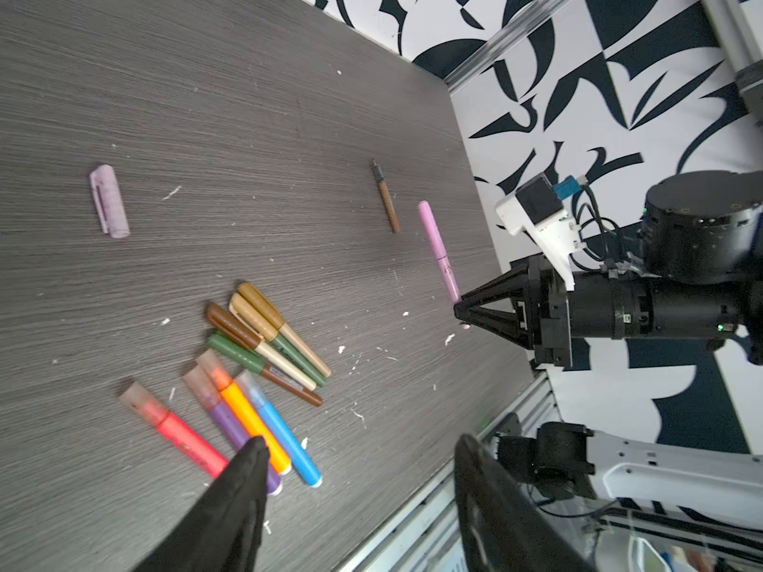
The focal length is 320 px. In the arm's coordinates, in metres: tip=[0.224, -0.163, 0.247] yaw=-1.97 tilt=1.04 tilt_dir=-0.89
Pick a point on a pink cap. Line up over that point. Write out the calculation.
Pink cap: at (104, 183)
Going straight down, the gripper lands at: (175, 432)
Error right in the picture ≈ -0.091 m
Error up in the picture ≈ 0.179 m
Picture right, in the arm's axes = (cos(yaw), sin(yaw)) = (cos(-1.97), sin(-1.97)) = (-0.389, -0.921)
Picture up, in the arm's axes = (-sin(yaw), cos(yaw)) = (0.921, -0.389)
Move = error right × picture right + error up × picture up = -0.091 × (-0.389, -0.921) + 0.179 × (0.921, -0.389) = (0.200, 0.014) m
Goal = tip + move = (0.224, -0.163) + (0.200, 0.014) = (0.424, -0.149) m
Distance to move = √(0.200² + 0.014²) = 0.200 m
Already lined up (within 0.02 m)? 0.200 ≥ 0.02, so no
